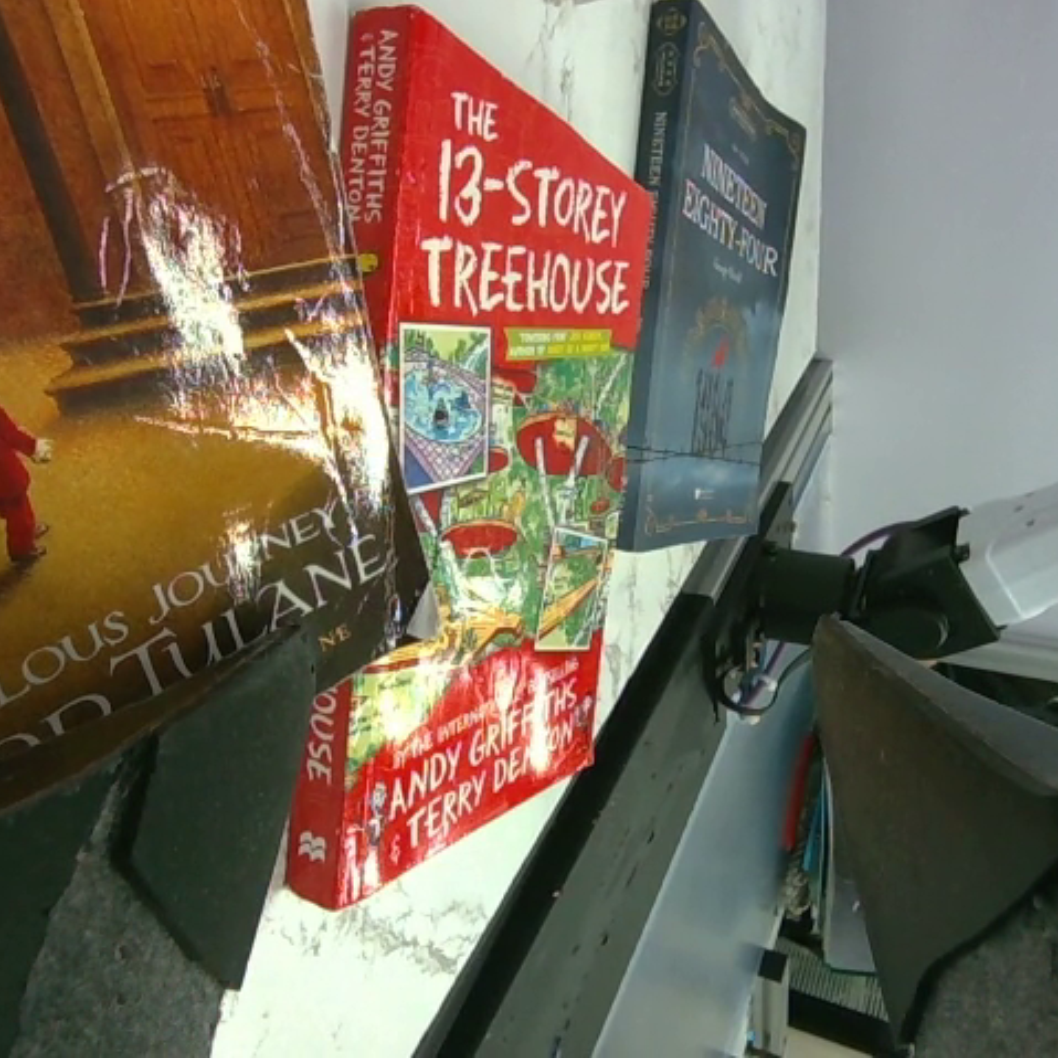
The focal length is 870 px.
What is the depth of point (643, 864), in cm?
44.7
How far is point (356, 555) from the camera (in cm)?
16.0
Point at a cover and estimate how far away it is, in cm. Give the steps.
Position in the image: (500, 235)
Endpoints: (448, 841), (503, 77)
Span in the image = sqrt((503 - 448)^2 + (841 - 77)^2) = 766 px
Real span ≈ 19.5 cm
Depth = focal length * real span / span in the image = 870 * 19.5 / 766 = 22.1 cm
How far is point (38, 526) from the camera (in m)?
0.114
